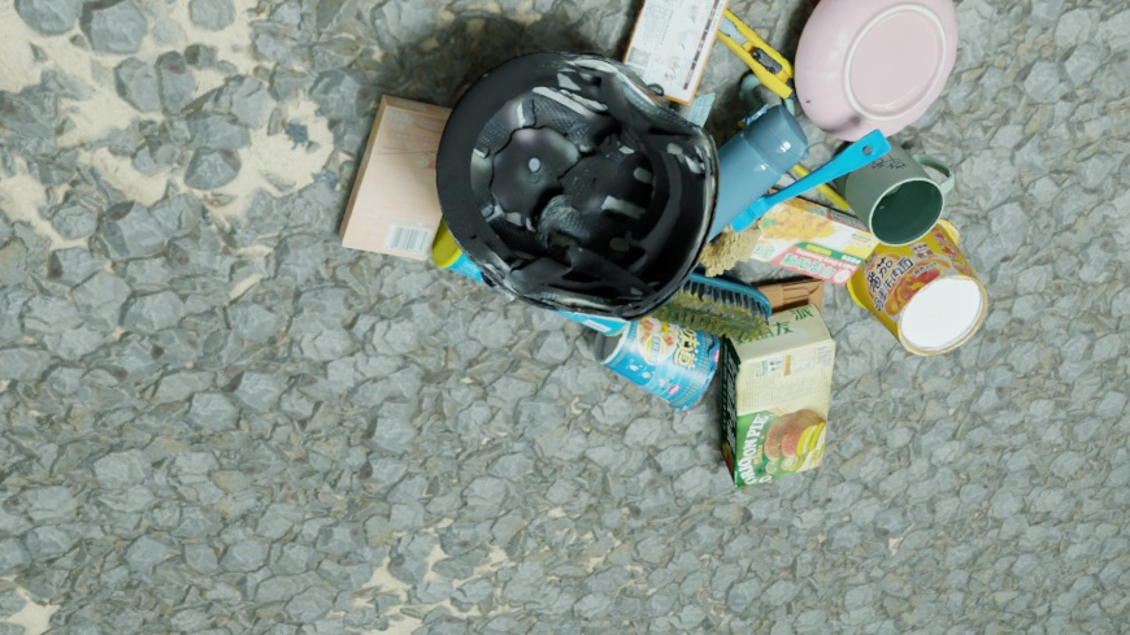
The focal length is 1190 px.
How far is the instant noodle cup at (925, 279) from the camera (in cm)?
133.7
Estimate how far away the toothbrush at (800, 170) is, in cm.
124.0
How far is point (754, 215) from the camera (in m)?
1.18
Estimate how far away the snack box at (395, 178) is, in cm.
112.3
